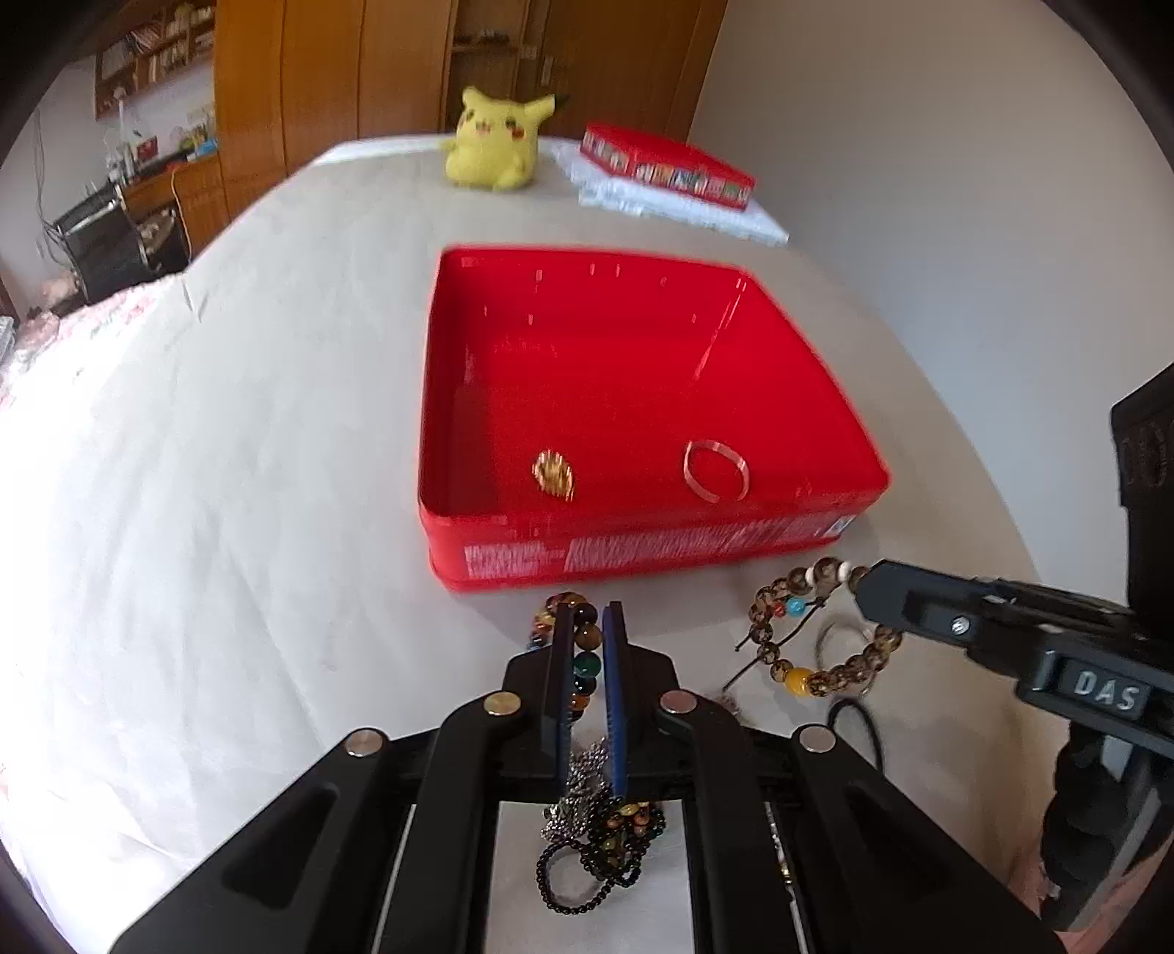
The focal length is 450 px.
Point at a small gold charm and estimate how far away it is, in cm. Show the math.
Location: (552, 472)
Opposite edges: (533, 463), (573, 483)
Apparent span = √((573 - 533)² + (483 - 463)²) = 45 px
Actual span ≈ 2.5 cm
Depth = focal length · actual span / apparent span = 450 · 2.5 / 45 = 25.0 cm
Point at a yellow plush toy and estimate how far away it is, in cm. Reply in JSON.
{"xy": [495, 147], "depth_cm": 45.0}
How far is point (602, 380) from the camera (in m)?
0.315
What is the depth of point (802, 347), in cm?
28.3
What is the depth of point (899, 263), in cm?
92.1
